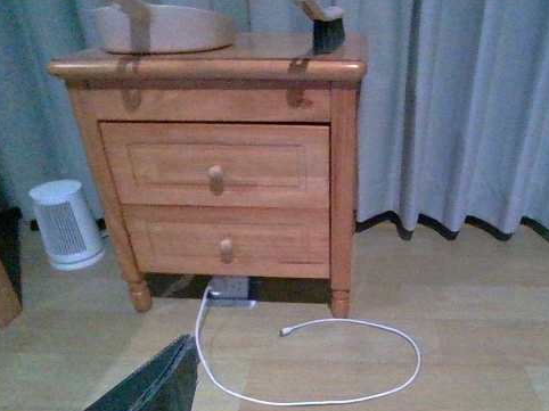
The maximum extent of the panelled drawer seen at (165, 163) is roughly 383 mm.
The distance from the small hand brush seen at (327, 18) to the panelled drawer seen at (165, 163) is 376 mm.
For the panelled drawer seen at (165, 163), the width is 142 mm.
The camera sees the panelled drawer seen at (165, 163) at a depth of 778 mm.
